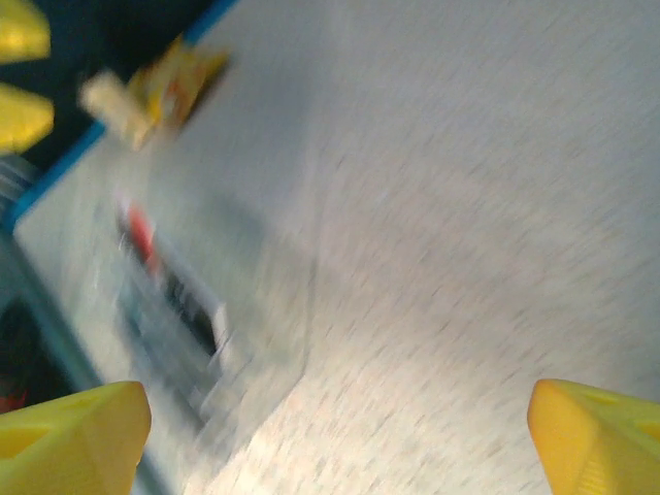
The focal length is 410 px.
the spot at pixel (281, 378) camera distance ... 0.309 metres
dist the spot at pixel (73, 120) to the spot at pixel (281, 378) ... 0.570 metres
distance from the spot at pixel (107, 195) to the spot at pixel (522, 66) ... 0.494 metres
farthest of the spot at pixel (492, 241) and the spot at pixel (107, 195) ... the spot at pixel (107, 195)
